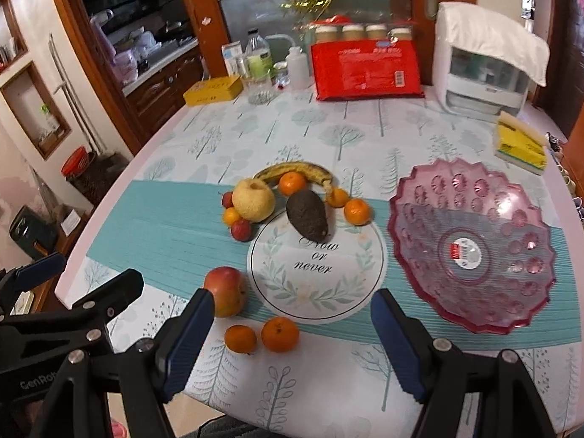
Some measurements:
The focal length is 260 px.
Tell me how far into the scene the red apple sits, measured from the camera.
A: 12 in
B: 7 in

A

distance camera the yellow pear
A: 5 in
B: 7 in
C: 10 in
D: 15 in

D

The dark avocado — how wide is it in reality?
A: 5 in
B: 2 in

B

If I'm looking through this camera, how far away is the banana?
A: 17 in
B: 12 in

A

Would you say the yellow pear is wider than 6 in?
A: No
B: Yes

A

